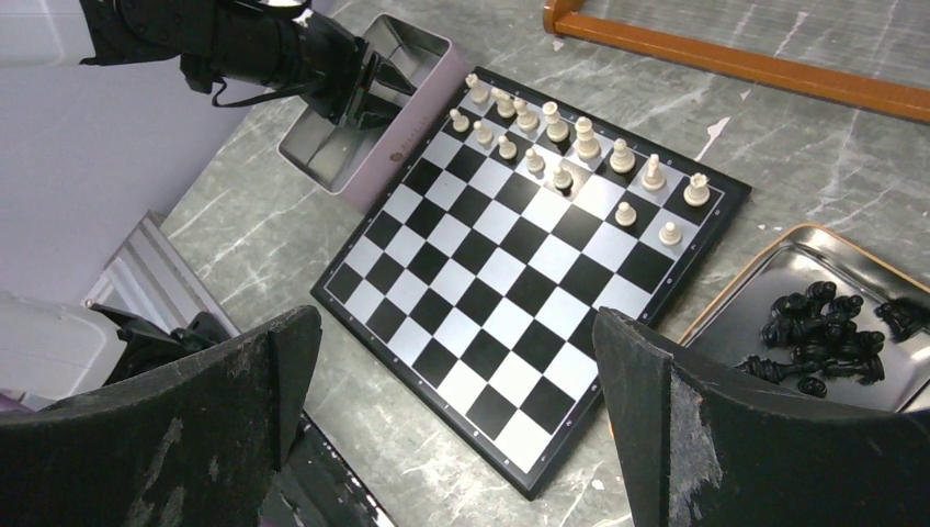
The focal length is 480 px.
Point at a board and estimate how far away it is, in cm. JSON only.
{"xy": [483, 262], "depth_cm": 41.0}
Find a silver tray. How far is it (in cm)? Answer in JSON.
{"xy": [808, 255], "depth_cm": 33.3}
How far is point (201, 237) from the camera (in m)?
0.575
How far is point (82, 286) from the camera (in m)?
0.614
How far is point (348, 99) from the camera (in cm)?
42.4
